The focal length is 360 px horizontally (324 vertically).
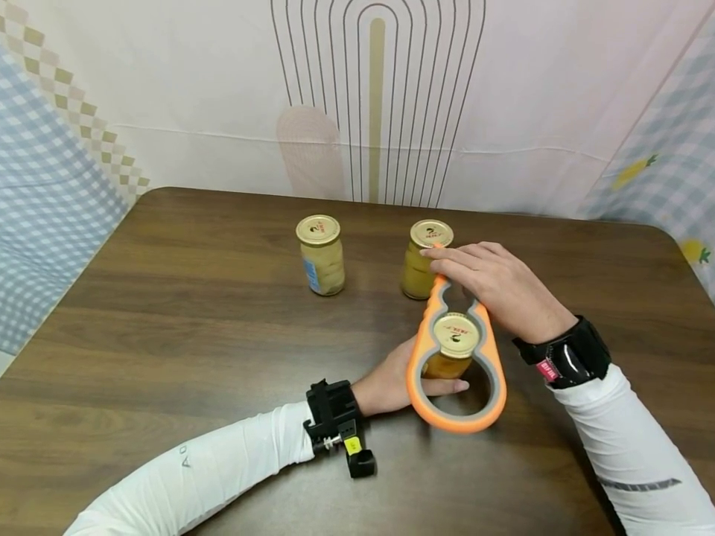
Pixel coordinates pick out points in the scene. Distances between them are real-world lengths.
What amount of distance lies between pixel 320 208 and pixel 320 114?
7.85 inches

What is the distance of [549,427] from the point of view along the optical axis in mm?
419

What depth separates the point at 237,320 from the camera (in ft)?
1.73

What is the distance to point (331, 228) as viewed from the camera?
0.45 meters

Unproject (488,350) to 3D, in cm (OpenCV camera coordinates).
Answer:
(12.3, 8.5, 32.5)

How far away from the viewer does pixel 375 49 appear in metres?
0.43

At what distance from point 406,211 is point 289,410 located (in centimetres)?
43.5

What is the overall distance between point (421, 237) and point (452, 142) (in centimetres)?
21.0

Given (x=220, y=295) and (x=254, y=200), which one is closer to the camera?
(x=220, y=295)

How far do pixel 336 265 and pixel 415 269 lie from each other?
112mm

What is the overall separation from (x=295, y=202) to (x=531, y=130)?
0.42m

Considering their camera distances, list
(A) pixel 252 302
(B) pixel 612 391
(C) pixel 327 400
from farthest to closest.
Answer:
(A) pixel 252 302 → (C) pixel 327 400 → (B) pixel 612 391

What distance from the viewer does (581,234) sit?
2.066ft

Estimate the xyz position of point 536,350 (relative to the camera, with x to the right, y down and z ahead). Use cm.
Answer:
(17.7, 9.0, 33.8)

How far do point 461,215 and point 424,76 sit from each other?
0.30 meters

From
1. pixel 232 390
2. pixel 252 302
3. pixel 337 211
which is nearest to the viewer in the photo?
pixel 232 390

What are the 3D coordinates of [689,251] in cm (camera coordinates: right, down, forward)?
(57.3, -3.1, 57.2)

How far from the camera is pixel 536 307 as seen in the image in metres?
0.34

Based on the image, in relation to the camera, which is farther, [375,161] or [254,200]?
[254,200]

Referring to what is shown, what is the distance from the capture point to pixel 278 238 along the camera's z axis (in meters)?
0.63

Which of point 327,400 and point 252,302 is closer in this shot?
point 327,400

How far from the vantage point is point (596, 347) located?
319mm

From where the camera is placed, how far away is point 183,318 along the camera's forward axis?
1.733 feet
